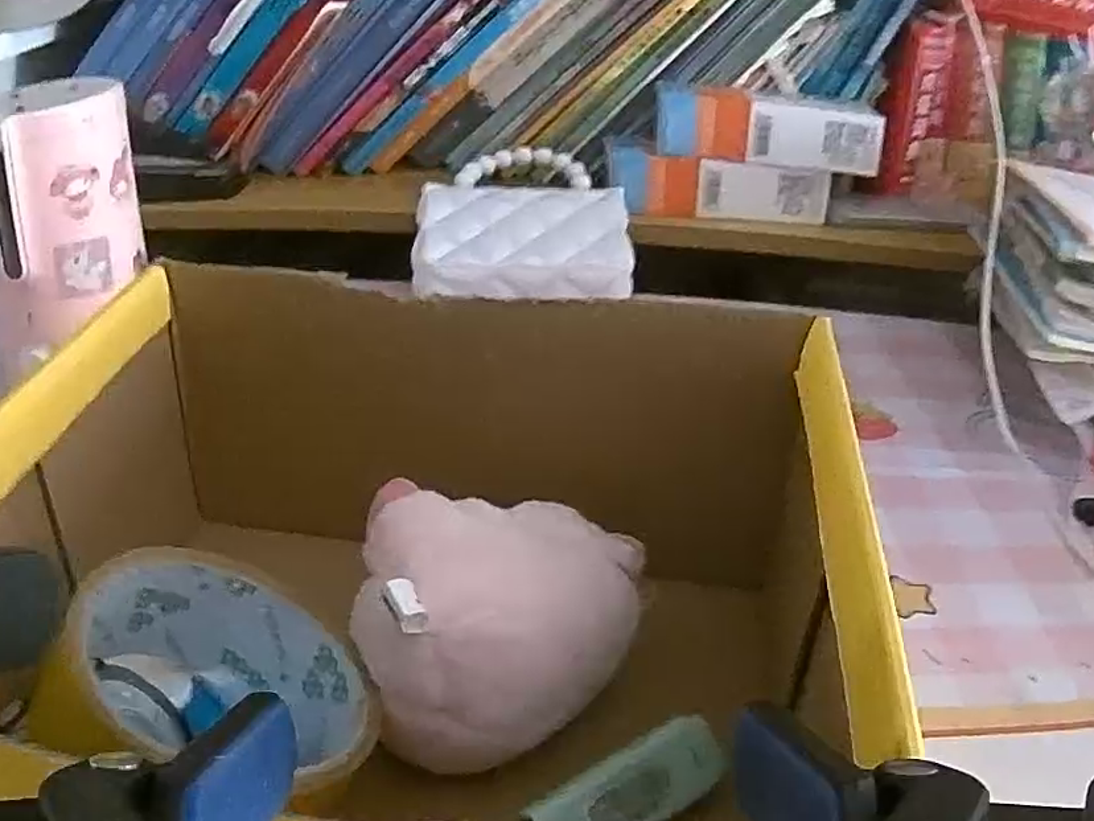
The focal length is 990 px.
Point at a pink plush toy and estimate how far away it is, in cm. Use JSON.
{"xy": [489, 618], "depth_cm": 25.7}
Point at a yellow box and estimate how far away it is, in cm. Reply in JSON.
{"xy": [231, 414], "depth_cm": 37.0}
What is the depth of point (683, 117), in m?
0.59
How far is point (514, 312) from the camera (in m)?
0.33
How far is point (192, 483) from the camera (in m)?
0.39
